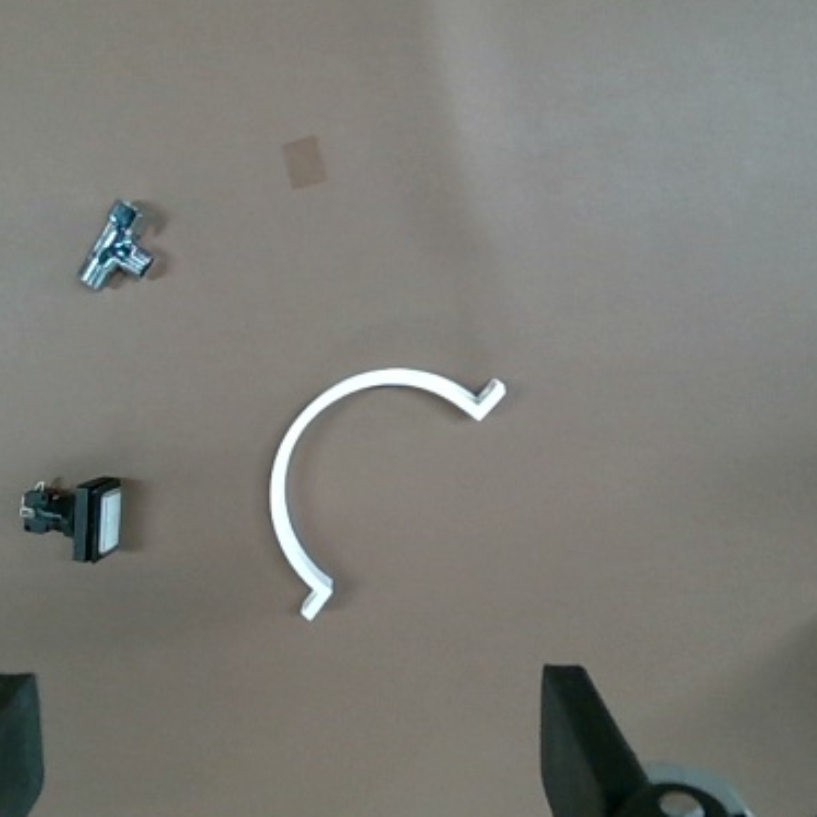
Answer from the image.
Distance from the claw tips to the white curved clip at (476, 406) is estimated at 39.2cm.
